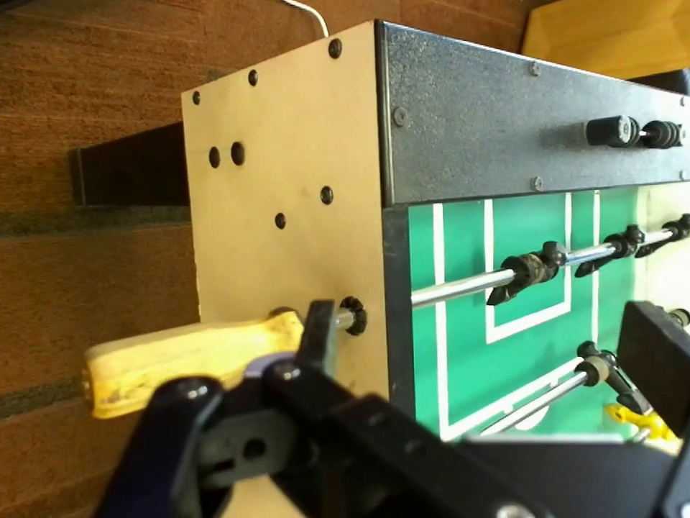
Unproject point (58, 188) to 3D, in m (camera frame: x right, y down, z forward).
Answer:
(-0.579, -0.142, 1.110)

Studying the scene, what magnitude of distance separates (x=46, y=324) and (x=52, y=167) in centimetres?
32.3

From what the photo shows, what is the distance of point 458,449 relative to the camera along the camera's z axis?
0.089m

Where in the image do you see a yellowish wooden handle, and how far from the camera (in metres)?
[187, 355], 0.301 metres

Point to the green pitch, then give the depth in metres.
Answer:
[489, 374], 0.653 metres

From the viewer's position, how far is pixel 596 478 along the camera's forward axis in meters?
0.084

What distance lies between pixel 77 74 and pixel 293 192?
90.5 centimetres

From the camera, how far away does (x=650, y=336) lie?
0.136 m

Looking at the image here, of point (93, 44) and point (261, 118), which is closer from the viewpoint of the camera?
point (261, 118)

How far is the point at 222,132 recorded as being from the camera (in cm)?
50.9

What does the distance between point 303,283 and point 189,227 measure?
0.905m

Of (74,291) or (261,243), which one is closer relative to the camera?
(261,243)

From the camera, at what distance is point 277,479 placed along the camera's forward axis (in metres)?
0.116

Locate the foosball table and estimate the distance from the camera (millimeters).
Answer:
(287, 273), 451 millimeters

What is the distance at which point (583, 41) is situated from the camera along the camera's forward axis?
1.893 m

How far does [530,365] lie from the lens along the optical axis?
71.7 cm

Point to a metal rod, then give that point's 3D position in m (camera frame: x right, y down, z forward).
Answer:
[464, 288], at (0.107, 0.026, 0.466)

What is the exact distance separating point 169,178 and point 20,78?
59.2 cm

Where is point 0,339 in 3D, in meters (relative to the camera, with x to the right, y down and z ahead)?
(-0.681, 0.159, 1.092)

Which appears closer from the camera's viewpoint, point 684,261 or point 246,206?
point 246,206

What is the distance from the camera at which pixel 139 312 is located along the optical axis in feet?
4.056
